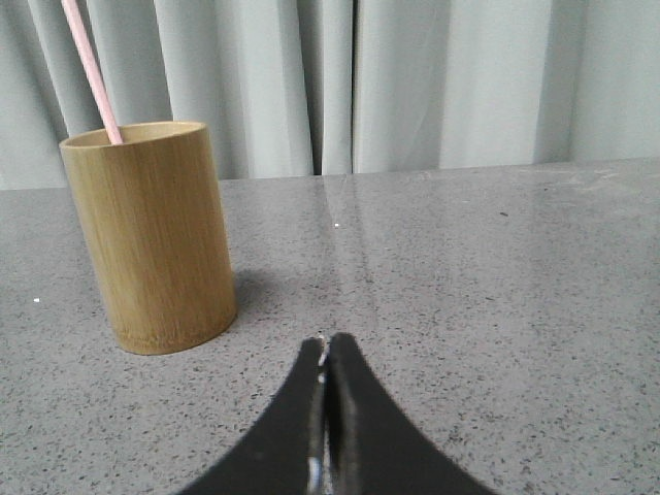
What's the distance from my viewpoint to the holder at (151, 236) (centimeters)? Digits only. 28
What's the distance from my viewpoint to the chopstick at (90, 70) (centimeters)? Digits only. 30
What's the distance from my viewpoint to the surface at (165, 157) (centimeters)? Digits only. 27
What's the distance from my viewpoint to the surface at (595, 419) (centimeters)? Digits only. 23
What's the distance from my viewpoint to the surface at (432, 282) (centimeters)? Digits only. 37
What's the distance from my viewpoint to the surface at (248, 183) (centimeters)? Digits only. 68
